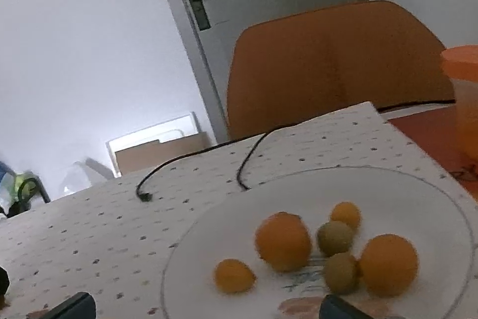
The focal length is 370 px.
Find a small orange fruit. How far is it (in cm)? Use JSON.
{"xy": [281, 237], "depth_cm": 24.5}
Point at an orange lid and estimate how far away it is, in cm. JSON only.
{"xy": [463, 62], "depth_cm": 26.1}
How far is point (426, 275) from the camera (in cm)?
19.3
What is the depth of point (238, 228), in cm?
29.5
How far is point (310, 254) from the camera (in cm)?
26.2
